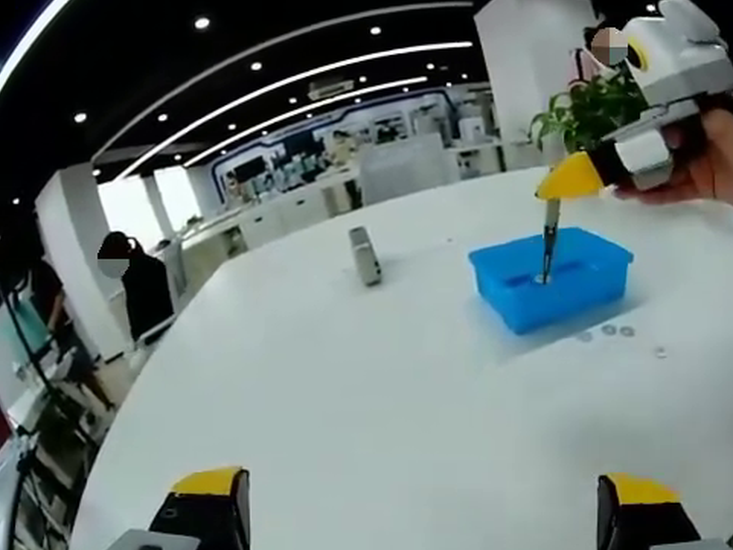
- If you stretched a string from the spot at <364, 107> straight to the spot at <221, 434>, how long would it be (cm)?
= 582.8
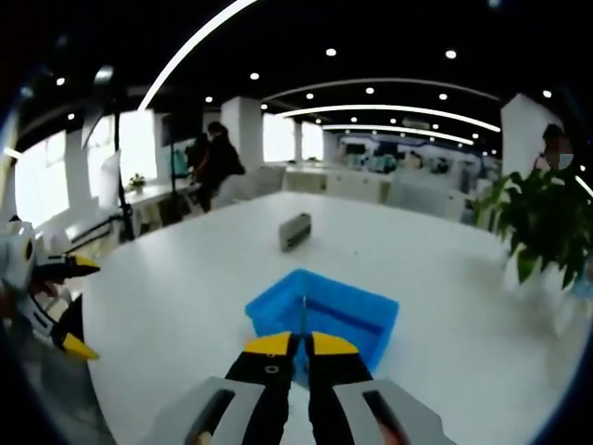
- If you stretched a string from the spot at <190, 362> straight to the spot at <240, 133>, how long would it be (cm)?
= 427.5
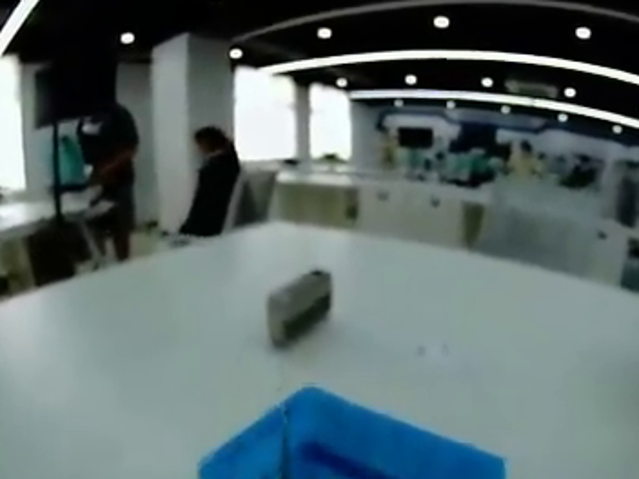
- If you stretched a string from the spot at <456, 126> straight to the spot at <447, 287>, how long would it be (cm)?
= 522.3
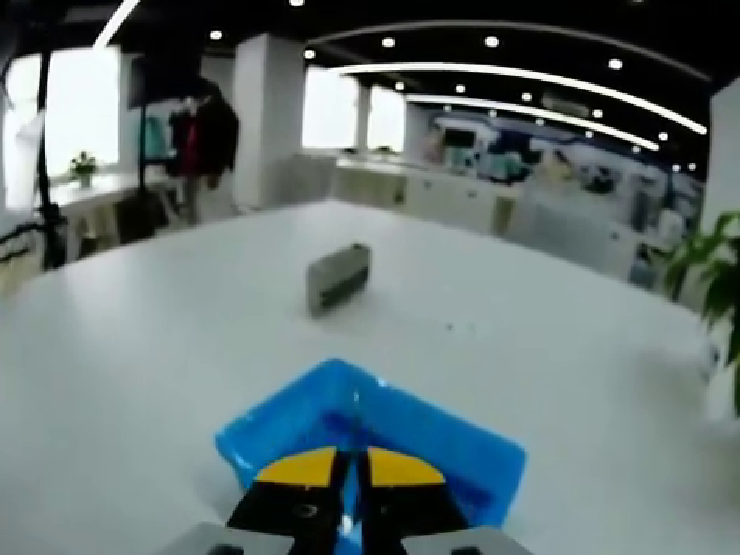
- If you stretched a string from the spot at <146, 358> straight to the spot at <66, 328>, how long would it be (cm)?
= 17.0
